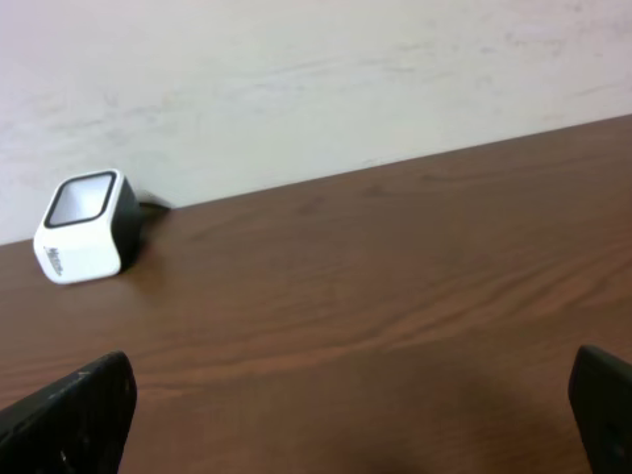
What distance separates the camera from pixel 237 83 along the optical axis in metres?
0.540

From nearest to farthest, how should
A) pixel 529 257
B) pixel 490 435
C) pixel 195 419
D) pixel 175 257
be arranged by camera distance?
1. pixel 490 435
2. pixel 195 419
3. pixel 529 257
4. pixel 175 257

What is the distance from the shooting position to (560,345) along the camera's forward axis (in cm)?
28.1

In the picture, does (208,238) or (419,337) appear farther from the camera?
(208,238)

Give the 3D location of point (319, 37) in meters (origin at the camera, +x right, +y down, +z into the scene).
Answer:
(0.005, -0.243, 0.518)

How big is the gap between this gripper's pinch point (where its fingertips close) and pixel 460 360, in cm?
22.4

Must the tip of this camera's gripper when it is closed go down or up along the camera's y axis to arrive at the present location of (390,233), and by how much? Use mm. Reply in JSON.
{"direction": "up", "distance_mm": 38}

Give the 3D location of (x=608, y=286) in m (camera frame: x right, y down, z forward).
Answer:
(0.229, 0.039, 0.316)

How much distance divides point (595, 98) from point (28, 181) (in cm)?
78.6

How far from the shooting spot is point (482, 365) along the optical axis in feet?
0.926

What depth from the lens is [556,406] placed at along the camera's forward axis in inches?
9.61

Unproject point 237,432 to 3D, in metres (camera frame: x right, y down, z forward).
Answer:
(-0.051, 0.129, 0.285)

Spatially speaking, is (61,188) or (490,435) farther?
(61,188)

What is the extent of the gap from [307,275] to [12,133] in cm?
42.8

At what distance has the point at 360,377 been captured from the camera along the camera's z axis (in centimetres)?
30.0

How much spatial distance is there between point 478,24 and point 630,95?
10.17 inches

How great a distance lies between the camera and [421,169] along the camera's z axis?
0.575 meters

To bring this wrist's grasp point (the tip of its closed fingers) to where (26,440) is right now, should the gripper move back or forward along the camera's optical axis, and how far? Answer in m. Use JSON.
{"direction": "back", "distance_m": 0.028}

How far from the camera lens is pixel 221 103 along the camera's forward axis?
0.551 metres

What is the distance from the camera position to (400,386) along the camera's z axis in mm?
284

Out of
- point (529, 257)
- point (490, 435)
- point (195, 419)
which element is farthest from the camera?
point (529, 257)

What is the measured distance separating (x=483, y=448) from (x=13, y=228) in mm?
659

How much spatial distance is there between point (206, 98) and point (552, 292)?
17.71 inches

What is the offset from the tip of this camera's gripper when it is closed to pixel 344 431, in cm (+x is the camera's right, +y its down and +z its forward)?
(1.1, 8.7, 17.1)

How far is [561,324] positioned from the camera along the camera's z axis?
296 mm

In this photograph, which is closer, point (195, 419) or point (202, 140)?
point (195, 419)

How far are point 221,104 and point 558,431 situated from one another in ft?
1.628
